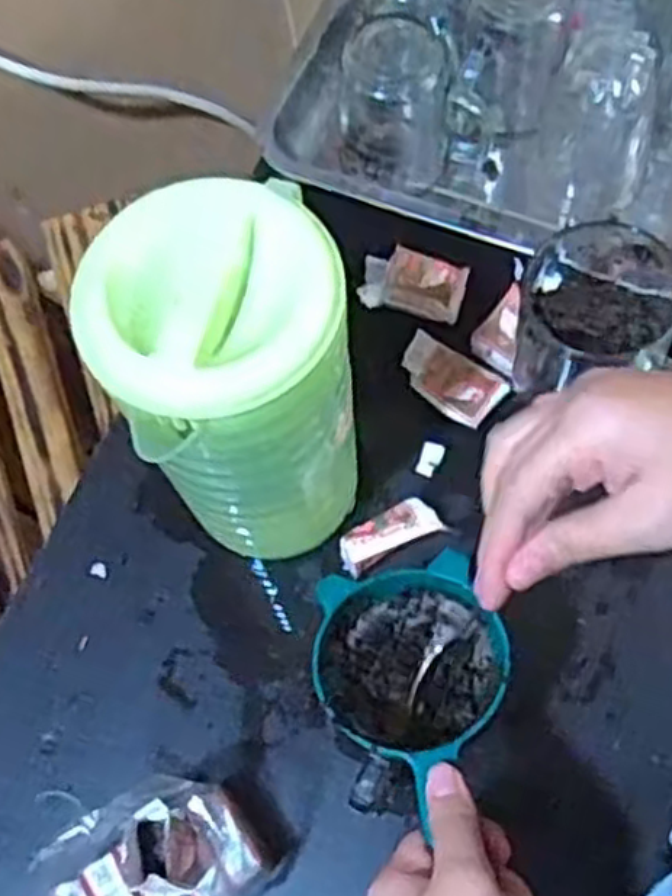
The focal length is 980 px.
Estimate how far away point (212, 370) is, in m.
0.439
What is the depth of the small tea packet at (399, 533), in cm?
54.6
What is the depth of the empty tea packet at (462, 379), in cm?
58.4
